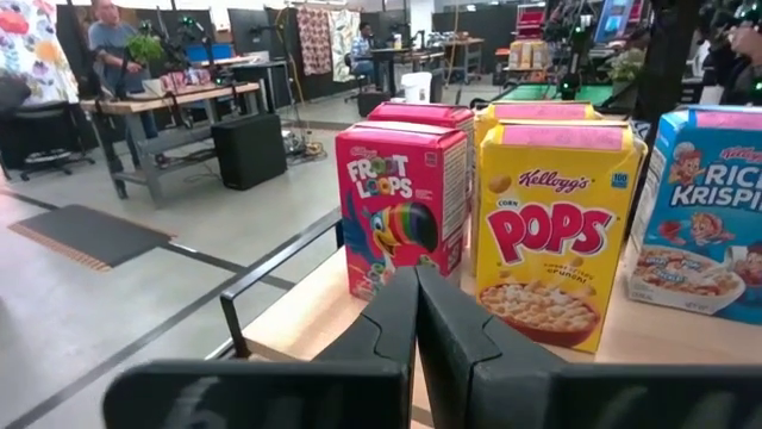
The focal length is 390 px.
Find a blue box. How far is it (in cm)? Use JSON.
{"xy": [703, 209], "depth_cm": 22.5}
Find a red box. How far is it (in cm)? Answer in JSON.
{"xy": [400, 212], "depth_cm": 23.8}
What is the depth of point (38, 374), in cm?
164.8
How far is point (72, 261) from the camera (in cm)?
251.5
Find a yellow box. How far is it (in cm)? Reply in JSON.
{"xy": [556, 230], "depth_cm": 20.7}
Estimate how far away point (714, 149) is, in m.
0.211
